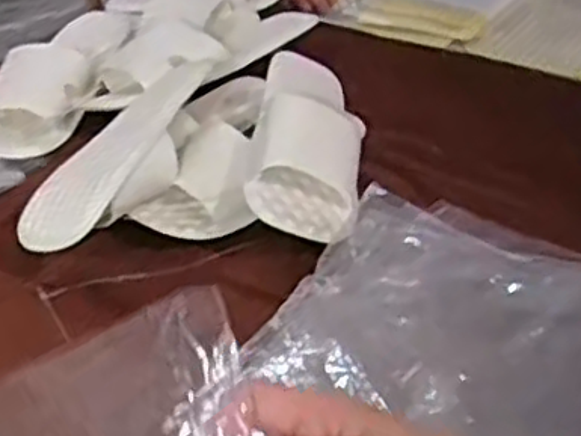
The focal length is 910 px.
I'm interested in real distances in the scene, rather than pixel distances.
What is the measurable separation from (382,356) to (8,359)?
0.284m

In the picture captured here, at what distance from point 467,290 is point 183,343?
0.358 metres

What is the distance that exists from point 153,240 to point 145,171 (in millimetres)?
61

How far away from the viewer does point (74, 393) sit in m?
0.344

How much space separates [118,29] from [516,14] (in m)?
0.585

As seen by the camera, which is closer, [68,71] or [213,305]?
[213,305]

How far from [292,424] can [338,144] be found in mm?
475

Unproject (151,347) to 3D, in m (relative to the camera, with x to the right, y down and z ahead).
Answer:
(-0.050, 0.047, 0.332)

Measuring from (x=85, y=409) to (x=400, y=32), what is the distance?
1.085 m

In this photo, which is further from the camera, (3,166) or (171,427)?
(3,166)

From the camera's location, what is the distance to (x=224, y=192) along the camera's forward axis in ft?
2.551

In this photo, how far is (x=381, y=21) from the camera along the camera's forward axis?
53.65 inches

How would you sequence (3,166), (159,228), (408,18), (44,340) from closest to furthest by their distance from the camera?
(44,340) → (159,228) → (3,166) → (408,18)

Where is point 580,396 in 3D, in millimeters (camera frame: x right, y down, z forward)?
(189, 116, 587)

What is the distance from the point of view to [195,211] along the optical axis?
2.557 feet

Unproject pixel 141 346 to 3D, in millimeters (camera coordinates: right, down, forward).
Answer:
(-54, 46, 333)

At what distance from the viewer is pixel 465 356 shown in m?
0.609

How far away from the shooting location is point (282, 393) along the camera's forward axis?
333 mm

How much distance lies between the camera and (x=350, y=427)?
31.6 centimetres

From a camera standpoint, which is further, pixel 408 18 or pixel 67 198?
pixel 408 18

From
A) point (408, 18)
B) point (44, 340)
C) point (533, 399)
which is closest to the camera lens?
point (533, 399)

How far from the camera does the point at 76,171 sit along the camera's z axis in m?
0.783

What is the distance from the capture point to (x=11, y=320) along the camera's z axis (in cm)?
71.7
